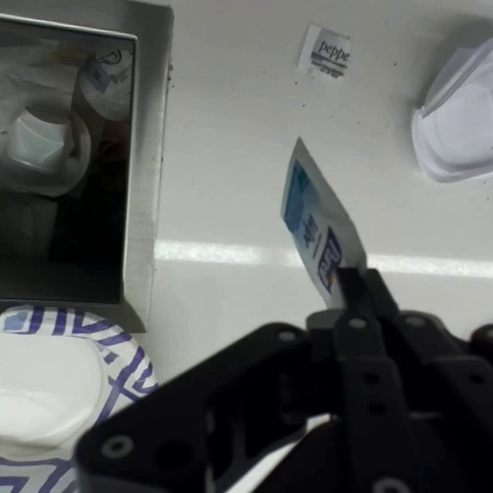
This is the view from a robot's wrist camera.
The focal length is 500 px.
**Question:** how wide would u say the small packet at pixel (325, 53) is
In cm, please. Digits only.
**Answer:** 2.8

